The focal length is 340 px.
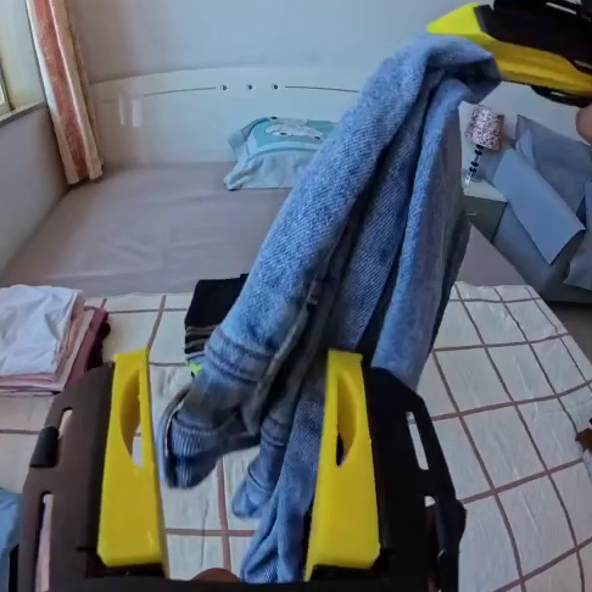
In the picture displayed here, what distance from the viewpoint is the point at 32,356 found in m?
0.60

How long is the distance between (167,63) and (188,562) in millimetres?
2336

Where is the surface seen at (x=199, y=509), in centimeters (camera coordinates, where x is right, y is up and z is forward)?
(-16.0, -37.6, 50.7)

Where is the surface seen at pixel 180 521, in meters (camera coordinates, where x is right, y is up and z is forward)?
(-0.188, -0.391, 0.482)

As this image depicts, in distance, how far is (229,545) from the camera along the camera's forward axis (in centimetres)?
46.2

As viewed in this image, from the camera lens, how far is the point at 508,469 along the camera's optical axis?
0.64 m

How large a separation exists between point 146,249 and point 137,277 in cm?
18.1

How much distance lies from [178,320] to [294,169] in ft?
3.73

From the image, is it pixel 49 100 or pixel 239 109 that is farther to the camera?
pixel 239 109

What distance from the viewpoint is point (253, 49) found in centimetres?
178.4

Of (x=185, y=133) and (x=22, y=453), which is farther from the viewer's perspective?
(x=185, y=133)

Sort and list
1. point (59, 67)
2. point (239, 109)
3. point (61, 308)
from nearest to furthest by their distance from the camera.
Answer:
point (61, 308) < point (59, 67) < point (239, 109)

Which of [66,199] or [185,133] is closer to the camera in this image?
[66,199]

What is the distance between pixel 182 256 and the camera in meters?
1.17

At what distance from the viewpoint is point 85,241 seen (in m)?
1.23

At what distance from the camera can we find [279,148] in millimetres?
1738

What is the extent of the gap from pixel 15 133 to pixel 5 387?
127.3 cm

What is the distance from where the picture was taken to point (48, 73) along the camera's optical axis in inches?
48.69

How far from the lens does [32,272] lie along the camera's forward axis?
1.06 m

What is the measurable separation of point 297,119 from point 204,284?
1561mm

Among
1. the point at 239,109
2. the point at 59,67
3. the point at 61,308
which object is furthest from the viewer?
the point at 239,109

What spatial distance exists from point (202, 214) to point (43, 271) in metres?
0.70

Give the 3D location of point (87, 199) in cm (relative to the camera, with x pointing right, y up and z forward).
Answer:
(-106.8, 55.4, 155.7)
